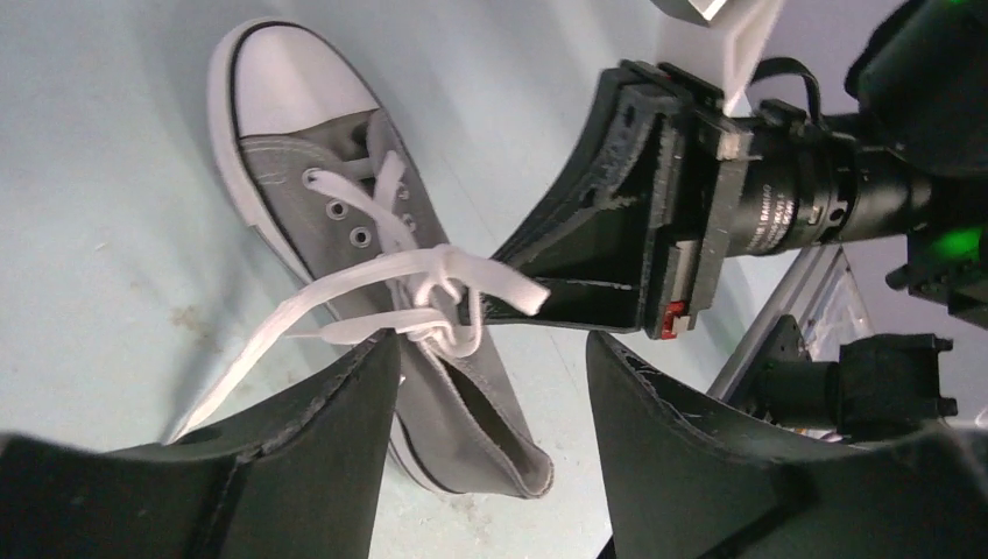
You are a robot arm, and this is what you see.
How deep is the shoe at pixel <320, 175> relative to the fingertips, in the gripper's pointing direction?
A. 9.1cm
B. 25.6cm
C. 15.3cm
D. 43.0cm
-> A
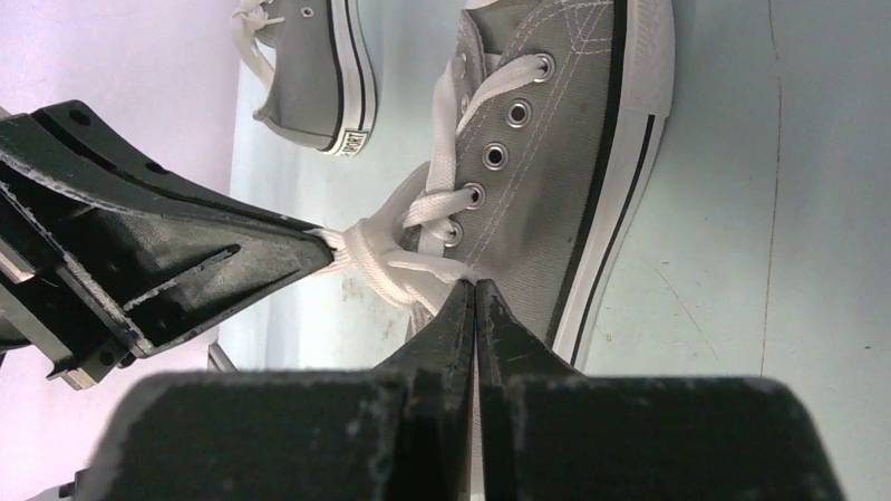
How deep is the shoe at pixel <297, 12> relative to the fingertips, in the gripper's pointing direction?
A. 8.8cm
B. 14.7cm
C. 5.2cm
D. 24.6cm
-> D
